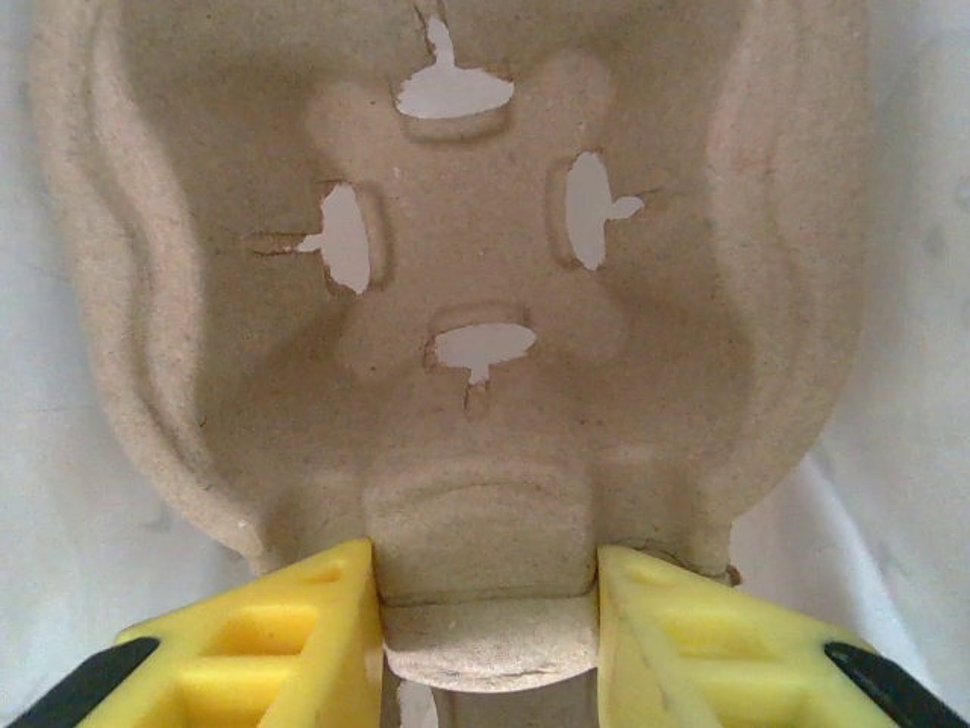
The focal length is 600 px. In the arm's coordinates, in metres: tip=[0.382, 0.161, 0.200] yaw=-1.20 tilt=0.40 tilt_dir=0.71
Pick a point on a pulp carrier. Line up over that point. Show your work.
Pulp carrier: pixel (470, 287)
Spot straight below the gripper: (490, 577)
Error right in the image ≈ -0.007 m
Error up in the image ≈ 0.046 m
Image right, in the arm's axes = (cos(yaw), sin(yaw)) = (cos(-1.20), sin(-1.20)) = (0.362, -0.932)
Image up, in the arm's axes = (-sin(yaw), cos(yaw)) = (0.932, 0.362)
Move = error right * image right + error up * image up = -0.007 * (0.362, -0.932) + 0.046 * (0.932, 0.362) = (0.040, 0.023) m
New position = tip + move = (0.382, 0.161) + (0.040, 0.023) = (0.422, 0.184) m
Length of the move = sqrt(0.040^2 + 0.023^2) = 0.046 m
Already lined up (within 0.02 m)? 0.046 >= 0.02, so no
